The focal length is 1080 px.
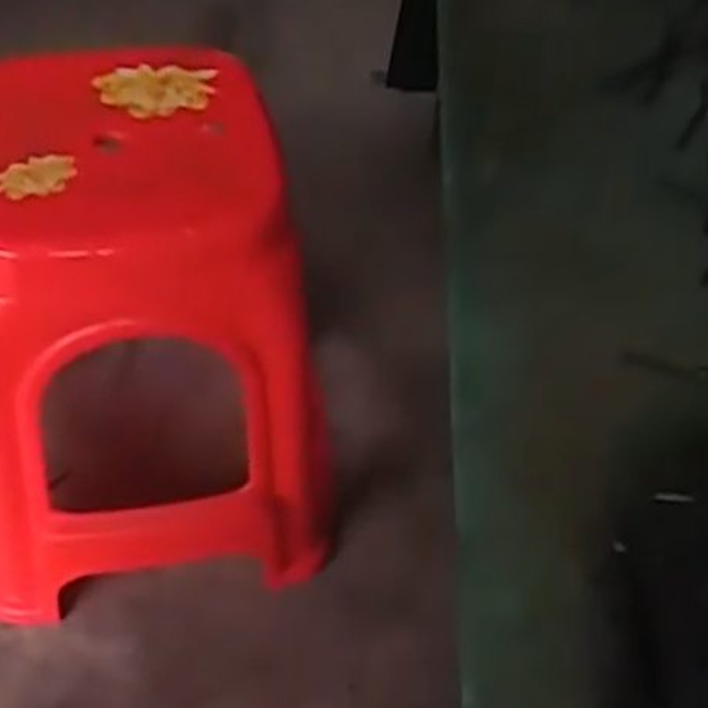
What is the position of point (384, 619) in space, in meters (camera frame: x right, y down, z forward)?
(0.032, 0.273, 1.101)

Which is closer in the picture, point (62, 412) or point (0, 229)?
point (0, 229)

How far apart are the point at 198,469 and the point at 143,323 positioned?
0.482 meters

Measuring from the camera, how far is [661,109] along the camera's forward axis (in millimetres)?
834

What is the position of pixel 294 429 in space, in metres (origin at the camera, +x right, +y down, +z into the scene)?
(-0.057, 0.072, 1.026)

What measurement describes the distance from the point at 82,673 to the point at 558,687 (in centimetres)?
72.2

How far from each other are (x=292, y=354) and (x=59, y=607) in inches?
15.02

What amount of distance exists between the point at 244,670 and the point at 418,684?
17.8 centimetres

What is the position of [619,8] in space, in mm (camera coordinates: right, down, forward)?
(203, -264, 854)

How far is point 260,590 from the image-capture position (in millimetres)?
1132

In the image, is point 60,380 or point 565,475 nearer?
point 565,475

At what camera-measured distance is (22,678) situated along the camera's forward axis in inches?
42.00

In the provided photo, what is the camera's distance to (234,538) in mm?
1068

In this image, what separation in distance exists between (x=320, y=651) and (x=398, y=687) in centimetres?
8.8

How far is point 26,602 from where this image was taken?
42.99 inches

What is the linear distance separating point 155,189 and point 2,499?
1.223 ft

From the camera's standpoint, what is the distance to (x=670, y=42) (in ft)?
2.861

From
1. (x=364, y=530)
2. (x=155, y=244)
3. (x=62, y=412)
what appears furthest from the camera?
(x=62, y=412)

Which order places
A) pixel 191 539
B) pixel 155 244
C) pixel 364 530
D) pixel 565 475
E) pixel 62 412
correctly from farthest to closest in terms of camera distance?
pixel 62 412 → pixel 364 530 → pixel 191 539 → pixel 155 244 → pixel 565 475

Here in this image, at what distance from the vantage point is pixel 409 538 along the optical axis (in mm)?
1142

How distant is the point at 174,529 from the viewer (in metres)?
1.016

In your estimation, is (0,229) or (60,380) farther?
(60,380)

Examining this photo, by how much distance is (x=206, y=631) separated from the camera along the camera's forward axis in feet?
3.629
